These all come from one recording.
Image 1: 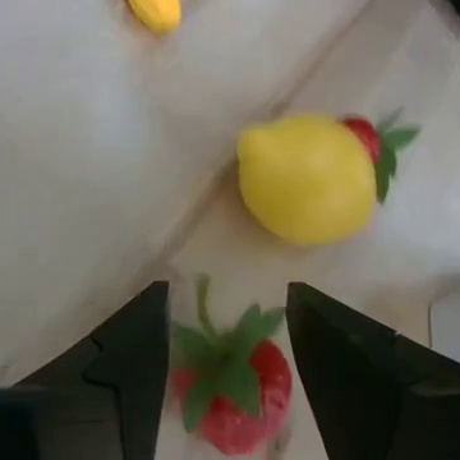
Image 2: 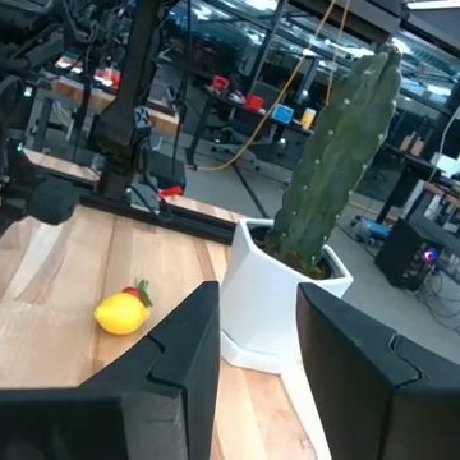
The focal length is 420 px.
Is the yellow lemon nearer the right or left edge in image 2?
left
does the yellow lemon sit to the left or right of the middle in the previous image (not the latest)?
right
